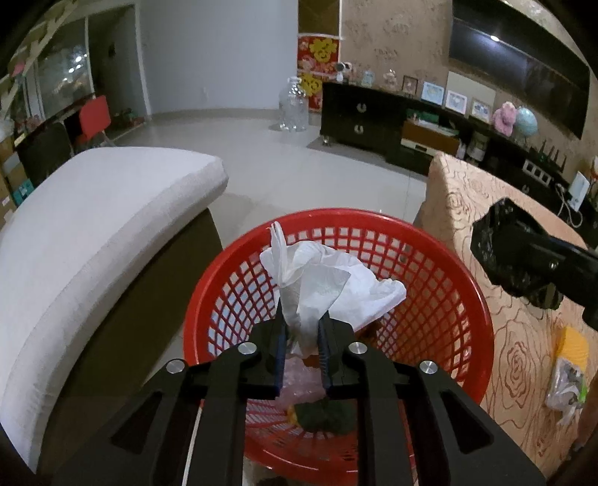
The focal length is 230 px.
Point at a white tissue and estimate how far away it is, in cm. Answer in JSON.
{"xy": [316, 279], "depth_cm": 9.9}
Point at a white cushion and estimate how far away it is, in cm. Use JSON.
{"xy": [154, 186], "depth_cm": 30.9}
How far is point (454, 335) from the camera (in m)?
0.14
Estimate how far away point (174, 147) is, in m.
1.54
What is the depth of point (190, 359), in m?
0.11
